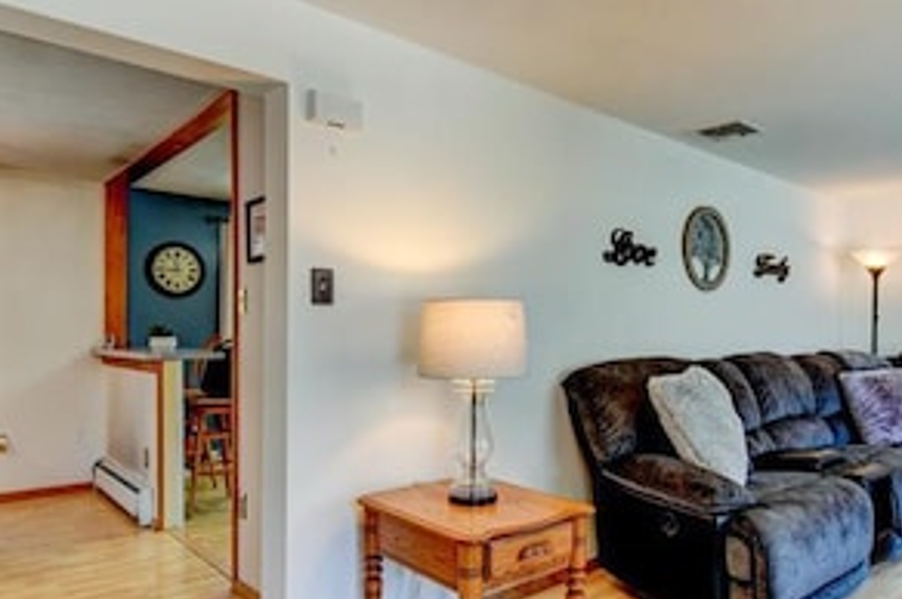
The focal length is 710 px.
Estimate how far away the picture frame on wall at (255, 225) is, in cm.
276.0
